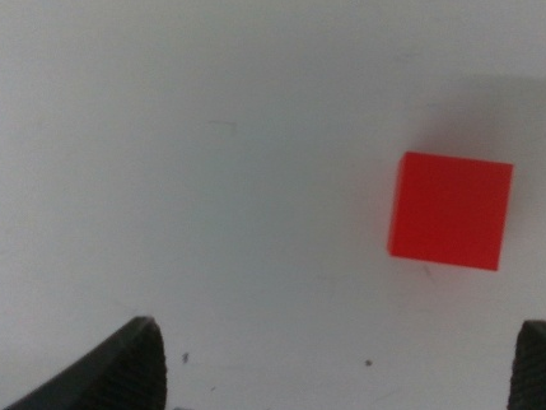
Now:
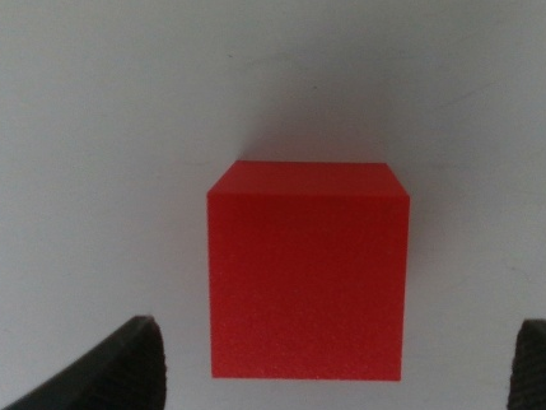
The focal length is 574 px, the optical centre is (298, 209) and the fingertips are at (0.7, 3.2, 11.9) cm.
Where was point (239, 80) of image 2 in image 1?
[409, 116]
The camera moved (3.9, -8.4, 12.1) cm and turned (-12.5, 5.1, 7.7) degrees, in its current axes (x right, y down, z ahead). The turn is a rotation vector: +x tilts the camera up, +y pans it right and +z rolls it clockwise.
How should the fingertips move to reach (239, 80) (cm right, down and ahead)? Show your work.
Match in image 1: (409, 116)
Lens distortion: small
Without the rotation = (409, 116) rotated by (12.5, -5.1, -7.7) degrees = (339, -29)
Shift in y = -29 - 80 = -109 px
Pixels from centre = -29 - 209 = -238 px
Depth = (focal length · move down - pixels from centre · move ahead) / shift = (574 · (-8.4) - (-238) · 12.1) / (-109) = (-4821.6 - (-2879.8)) / (-109) = -1941.8 / (-109) = 17.8 cm
Right of the camera = (x - centre x) · depth / focal length = (239 - 298) · 17.8 / 574 = -1.8 cm
Down from the camera = (y - centre y) · depth / focal length = (80 - 209) · 17.8 / 574 = -4.0 cm
Offset = (right, down, depth) - fingertips = (-1.8, -4.0, 17.8) - (0.7, 3.2, 11.9) = (-2.5, -7.2, 5.9) cm
Is that point where the fingertips would close? no
